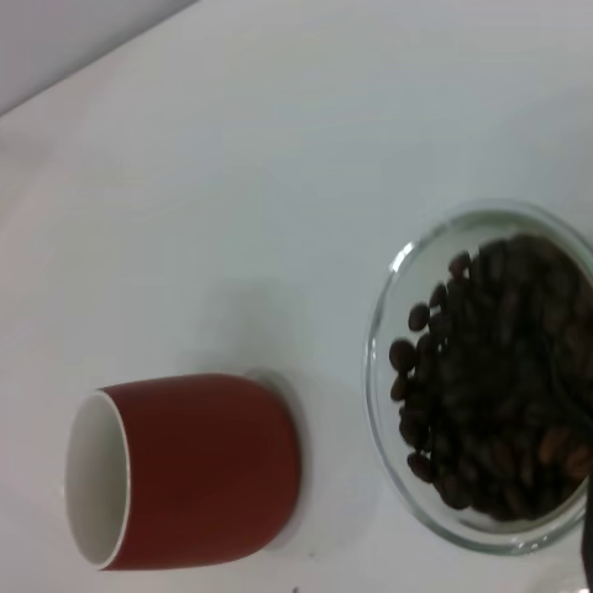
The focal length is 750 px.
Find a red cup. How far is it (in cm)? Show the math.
Pixel: (184, 468)
Edges: (65, 482), (299, 461)
Size in the image = √((299 − 65)² + (482 − 461)²) = 235 px
Real size ≈ 11.1 cm
Distance from the camera = focal length × real size ÷ size in the image = 750 × 11.1 ÷ 235 = 35.4 cm
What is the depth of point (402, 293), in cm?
21.8
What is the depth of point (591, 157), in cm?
25.8
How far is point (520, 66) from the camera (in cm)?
28.4
